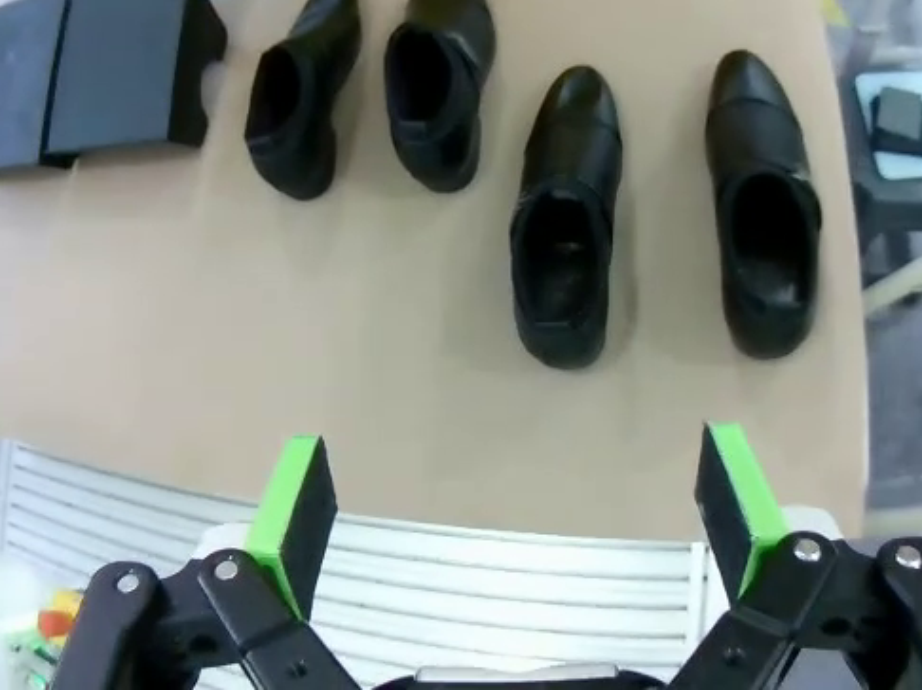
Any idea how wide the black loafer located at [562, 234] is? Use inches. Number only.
2.9
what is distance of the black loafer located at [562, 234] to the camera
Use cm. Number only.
55.6
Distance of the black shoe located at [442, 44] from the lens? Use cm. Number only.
58.1
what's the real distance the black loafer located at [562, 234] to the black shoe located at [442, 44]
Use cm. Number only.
19.6
